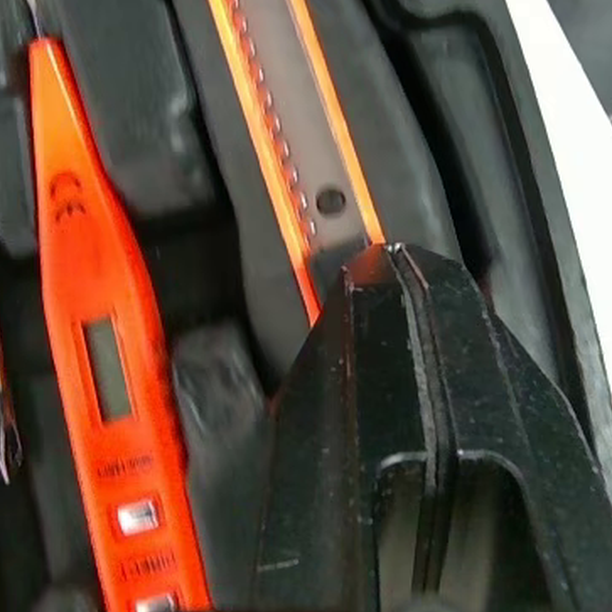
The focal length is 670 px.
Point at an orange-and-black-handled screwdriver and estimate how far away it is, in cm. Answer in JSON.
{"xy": [107, 334], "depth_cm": 10.0}
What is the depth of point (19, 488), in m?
0.10
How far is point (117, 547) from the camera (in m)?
0.09
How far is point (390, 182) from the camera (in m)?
0.10
